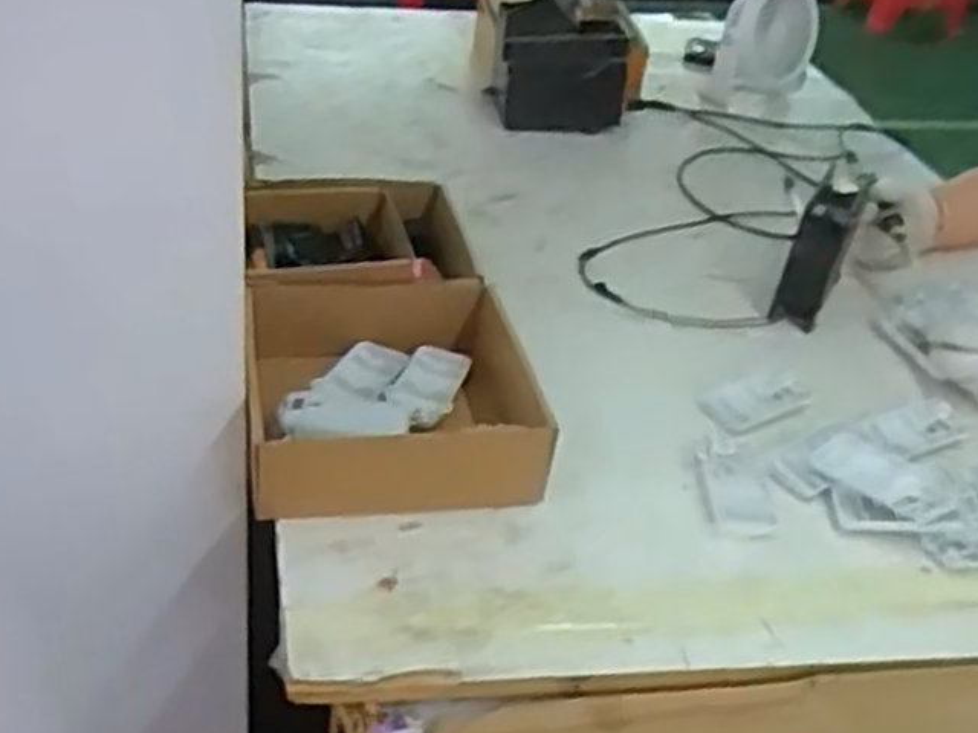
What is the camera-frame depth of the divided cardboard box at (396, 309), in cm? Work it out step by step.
Opposite edges: (401, 179), (401, 514)
Real size across the view ~ 27.7 cm
Apparent size = 514 - 179 = 335 px
Focal length ~ 1090 px
Distance = focal length * real size / apparent size = 1090 * 27.7 / 335 = 90.1 cm
